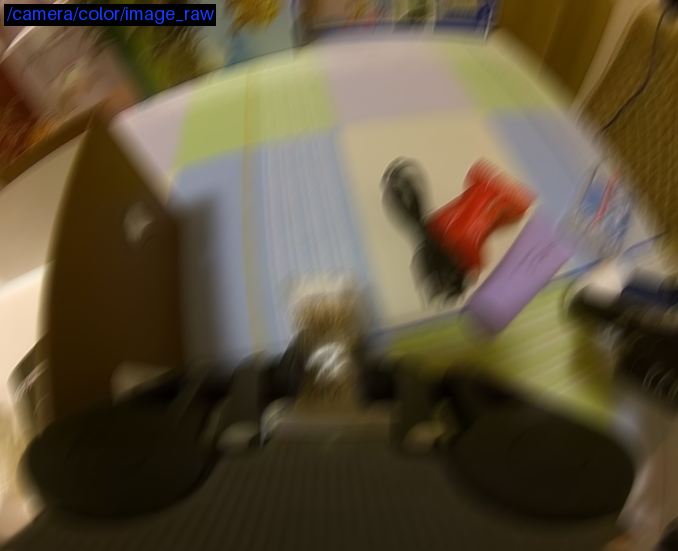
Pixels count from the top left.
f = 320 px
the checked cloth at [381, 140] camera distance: 24.5 centimeters.
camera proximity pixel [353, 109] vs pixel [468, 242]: Pixel [468, 242].
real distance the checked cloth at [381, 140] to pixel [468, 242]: 11.7 centimeters.
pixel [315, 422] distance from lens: 12.9 centimeters.
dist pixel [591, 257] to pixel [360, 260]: 19.0 centimeters.
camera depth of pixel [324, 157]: 24.1 centimeters.
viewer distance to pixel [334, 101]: 26.9 centimeters.
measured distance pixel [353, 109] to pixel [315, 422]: 25.5 centimeters.
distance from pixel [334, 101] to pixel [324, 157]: 7.5 centimeters.
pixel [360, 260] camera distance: 20.4 centimeters.
